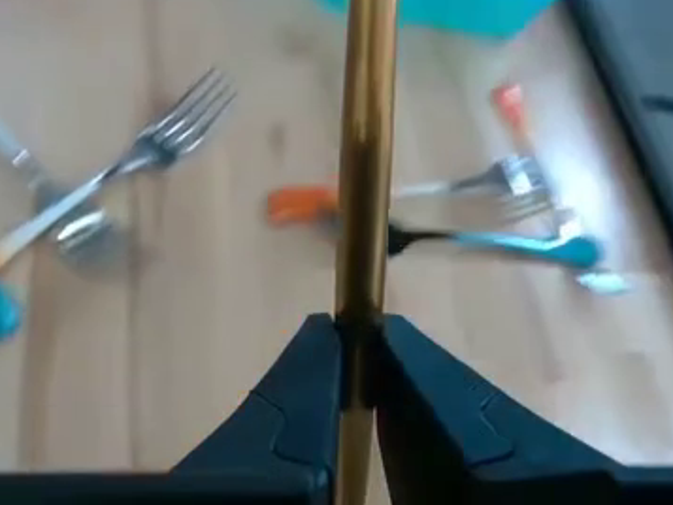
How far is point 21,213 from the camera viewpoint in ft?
0.924

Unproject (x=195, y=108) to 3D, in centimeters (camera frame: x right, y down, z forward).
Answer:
(-8.1, -8.2, 34.6)

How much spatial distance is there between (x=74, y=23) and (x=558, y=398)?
1.133 ft

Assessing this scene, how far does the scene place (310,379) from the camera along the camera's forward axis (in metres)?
0.079

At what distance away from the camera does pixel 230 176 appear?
13.18 inches

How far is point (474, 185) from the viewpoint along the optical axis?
0.398 metres

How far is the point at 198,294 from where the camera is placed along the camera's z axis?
0.296 meters

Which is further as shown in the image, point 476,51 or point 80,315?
point 476,51

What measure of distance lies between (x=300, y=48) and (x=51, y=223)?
0.664ft

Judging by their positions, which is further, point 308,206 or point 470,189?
point 470,189

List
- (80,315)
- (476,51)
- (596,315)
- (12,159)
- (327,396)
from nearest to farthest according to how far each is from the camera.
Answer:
(327,396) < (80,315) < (12,159) < (596,315) < (476,51)

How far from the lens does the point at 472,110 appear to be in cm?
43.2

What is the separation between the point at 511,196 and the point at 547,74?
0.460ft

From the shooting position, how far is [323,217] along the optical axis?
342 mm

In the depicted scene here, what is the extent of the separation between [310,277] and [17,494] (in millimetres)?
290

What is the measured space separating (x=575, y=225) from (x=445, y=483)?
37.8cm

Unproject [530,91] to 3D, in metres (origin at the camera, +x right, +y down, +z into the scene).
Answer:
(0.146, -0.122, 0.467)

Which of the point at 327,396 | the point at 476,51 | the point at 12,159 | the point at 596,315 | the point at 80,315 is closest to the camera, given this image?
the point at 327,396

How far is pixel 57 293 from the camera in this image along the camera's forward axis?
272 mm

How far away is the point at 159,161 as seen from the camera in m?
0.320

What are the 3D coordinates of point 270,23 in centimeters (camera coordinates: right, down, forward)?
(-4.4, -15.1, 40.2)

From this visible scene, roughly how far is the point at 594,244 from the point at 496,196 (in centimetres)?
7.0

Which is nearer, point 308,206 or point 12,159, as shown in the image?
point 12,159
